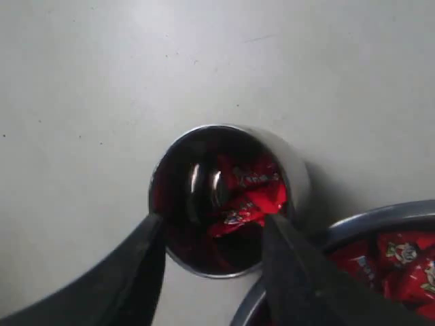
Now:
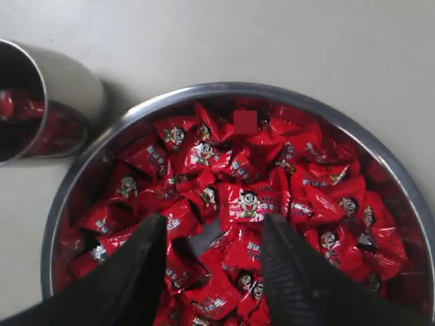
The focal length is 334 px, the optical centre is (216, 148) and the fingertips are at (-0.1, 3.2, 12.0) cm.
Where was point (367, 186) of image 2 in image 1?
out of view
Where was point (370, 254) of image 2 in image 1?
out of view
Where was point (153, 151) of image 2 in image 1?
[365, 264]
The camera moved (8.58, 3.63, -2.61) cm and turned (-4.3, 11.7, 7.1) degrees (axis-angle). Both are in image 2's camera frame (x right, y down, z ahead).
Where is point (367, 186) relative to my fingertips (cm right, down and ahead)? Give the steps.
Match in image 1: out of view, so can't triangulate
Estimated depth ≈ 20.1 cm
Right of the camera = (x - centre x) × depth / focal length = (367 - 216) × 20.1 / 334 = 9.1 cm
Down from the camera = (y - centre y) × depth / focal length = (186 - 148) × 20.1 / 334 = 2.3 cm
From the fingertips = (right, down, depth) - fingertips = (9.1, 2.3, 20.1) - (-0.1, 3.2, 12.0) = (9.2, -0.9, 8.1) cm
Between the fingers? no
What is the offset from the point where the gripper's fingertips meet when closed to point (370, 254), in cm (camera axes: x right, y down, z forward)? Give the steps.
Match in image 1: out of view, so can't triangulate
Estimated depth ≈ 20.3 cm
Right of the camera ≈ 9.3 cm
Down from the camera ≈ 6.3 cm
From the fingertips = (right, down, depth) - fingertips = (9.3, 6.3, 20.3) - (-0.1, 3.2, 12.0) = (9.4, 3.1, 8.3) cm
Between the fingers? no
